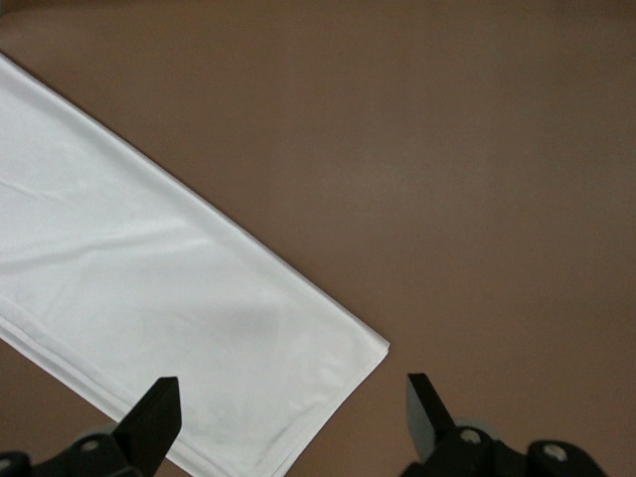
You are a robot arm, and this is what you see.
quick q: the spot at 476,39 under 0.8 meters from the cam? yep
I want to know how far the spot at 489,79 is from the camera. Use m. 0.487 meters
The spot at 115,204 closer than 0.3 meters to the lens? nope
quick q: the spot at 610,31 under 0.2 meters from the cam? nope
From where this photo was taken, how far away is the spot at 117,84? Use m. 0.491 meters
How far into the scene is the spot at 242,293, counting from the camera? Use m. 0.507 meters
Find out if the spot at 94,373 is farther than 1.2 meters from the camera nope
